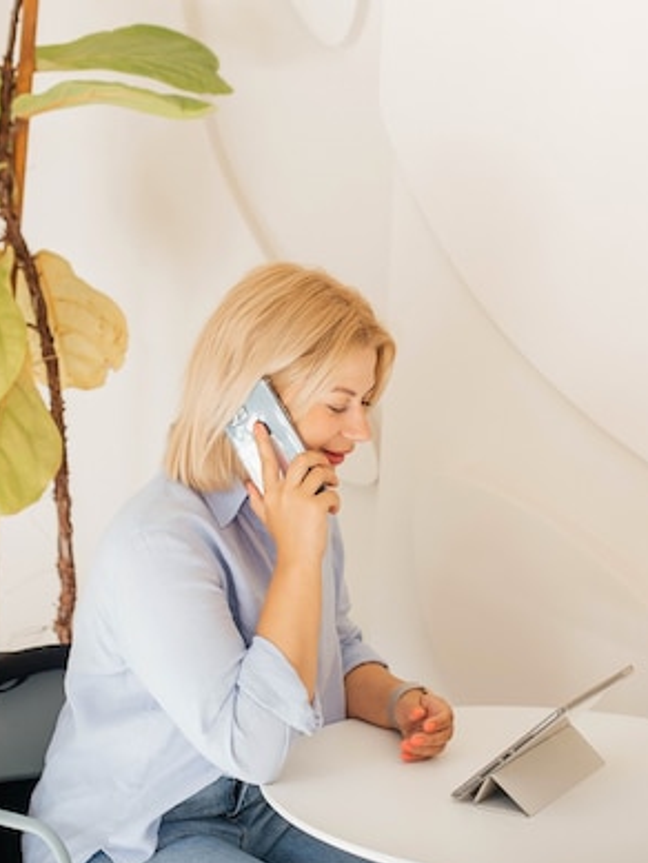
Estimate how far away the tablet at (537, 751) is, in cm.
181.3
